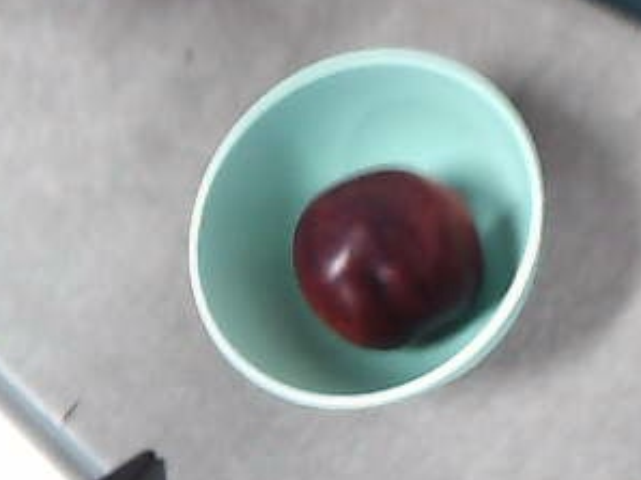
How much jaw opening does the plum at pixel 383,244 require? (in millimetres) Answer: The true width of the plum at pixel 383,244 is 59 millimetres.
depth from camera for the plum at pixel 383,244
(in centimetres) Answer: The plum at pixel 383,244 is at a depth of 30.0 centimetres.
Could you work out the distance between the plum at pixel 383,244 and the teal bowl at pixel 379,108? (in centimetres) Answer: The plum at pixel 383,244 and the teal bowl at pixel 379,108 are 5.7 centimetres apart.
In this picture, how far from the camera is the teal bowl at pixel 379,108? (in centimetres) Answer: Relative to the camera, the teal bowl at pixel 379,108 sits at a depth of 33.3 centimetres.
